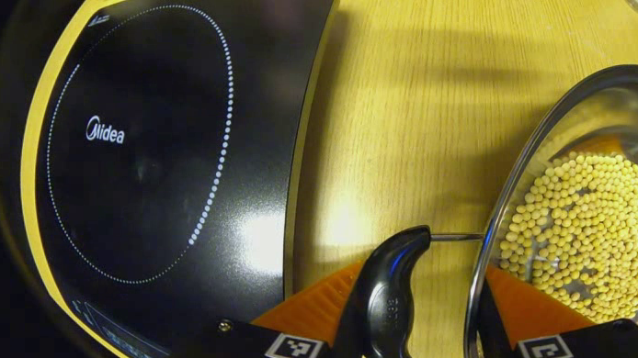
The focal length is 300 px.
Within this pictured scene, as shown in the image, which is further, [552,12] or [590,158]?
[552,12]

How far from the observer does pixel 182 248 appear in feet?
0.523

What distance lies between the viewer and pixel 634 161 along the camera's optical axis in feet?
0.445

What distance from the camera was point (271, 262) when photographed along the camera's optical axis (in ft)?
0.487

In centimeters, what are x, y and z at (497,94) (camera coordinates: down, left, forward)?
(-7.2, -13.1, 18.1)

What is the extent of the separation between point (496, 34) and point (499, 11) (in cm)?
3.6

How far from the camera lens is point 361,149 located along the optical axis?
7.69 inches

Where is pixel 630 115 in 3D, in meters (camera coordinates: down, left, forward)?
(-0.047, -0.217, 0.115)

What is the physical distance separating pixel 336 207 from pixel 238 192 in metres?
0.070

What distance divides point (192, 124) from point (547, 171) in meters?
0.239

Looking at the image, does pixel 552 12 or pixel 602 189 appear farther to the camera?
pixel 552 12

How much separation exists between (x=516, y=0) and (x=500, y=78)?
0.117m

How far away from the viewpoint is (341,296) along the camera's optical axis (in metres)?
0.120

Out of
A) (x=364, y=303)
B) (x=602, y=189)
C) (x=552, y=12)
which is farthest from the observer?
(x=552, y=12)

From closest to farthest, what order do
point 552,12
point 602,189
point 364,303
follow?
1. point 364,303
2. point 602,189
3. point 552,12

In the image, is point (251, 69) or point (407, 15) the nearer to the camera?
point (251, 69)

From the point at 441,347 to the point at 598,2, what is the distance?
0.454 m

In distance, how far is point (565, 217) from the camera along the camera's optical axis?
15.2cm

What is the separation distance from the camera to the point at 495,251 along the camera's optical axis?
16.4cm

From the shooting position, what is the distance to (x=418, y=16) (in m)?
0.201

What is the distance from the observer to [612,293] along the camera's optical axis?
128mm

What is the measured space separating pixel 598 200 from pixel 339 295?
0.201 metres

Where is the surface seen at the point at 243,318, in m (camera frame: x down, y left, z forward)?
(0.090, 0.051, 0.150)
